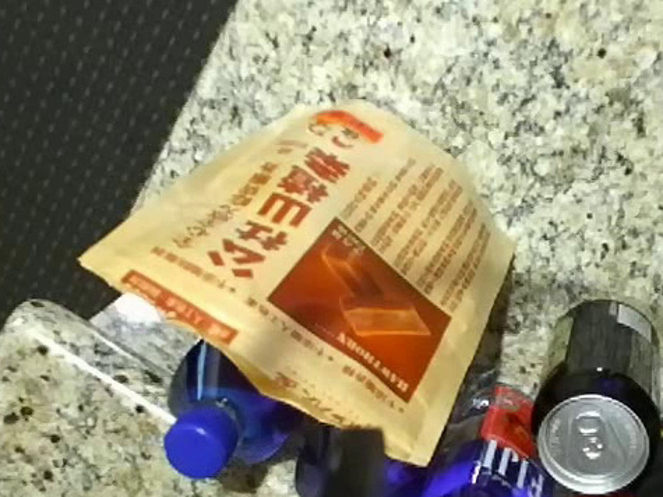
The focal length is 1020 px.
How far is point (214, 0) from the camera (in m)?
1.357
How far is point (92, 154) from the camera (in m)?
1.465
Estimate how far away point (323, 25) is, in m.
0.553
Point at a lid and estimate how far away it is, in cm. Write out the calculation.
Position in the image: (203, 432)
Endpoints: (184, 473), (219, 403)
Size in the image = √((219 - 184)² + (473 - 403)²) = 78 px
Physical size ≈ 3.6 cm
Depth = focal length · physical size / size in the image = 1020 · 3.6 / 78 = 47.1 cm
